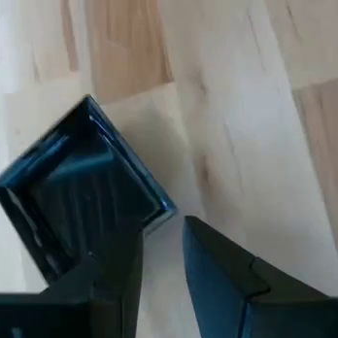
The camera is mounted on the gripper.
**Give the depth of the small square black plate @ column 81, row 184 relative to the camera.**
Close to 5 in.

**hmm, the small square black plate @ column 81, row 184... left of my hand or right?**
Left for the small square black plate @ column 81, row 184.

